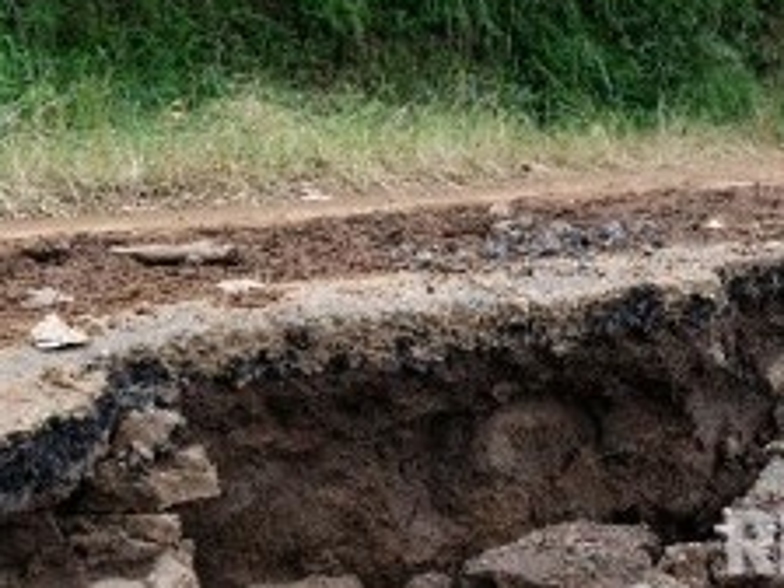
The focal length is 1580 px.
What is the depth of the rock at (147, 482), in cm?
238.9
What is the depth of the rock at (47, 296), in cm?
291.4
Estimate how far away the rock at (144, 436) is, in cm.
242.0
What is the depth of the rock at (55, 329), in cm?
259.4
